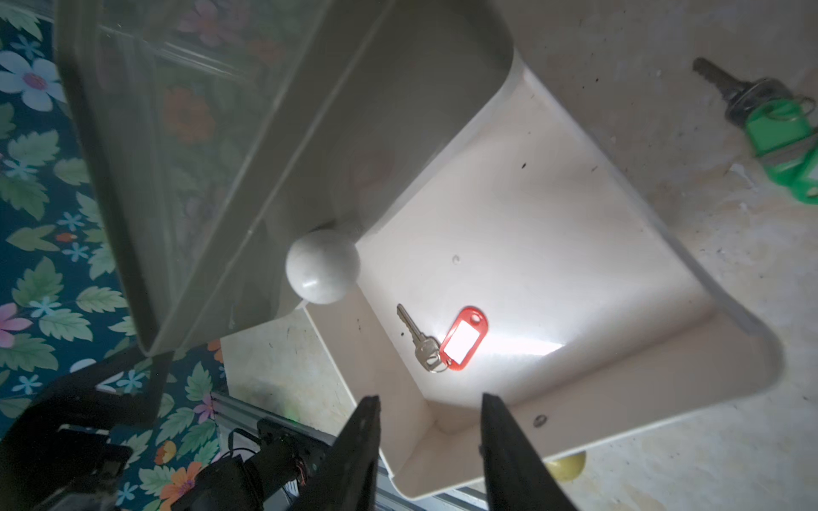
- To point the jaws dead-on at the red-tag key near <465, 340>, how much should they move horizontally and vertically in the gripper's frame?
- You'd move 2.9 cm right and 5.5 cm down.
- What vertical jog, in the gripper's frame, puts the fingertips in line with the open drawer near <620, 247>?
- It's 2.2 cm up.
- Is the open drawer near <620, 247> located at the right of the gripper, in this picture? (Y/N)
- Y
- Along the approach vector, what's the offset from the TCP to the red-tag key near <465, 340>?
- 9.1 cm forward.
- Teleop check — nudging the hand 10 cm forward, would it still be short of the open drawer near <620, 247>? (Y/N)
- N
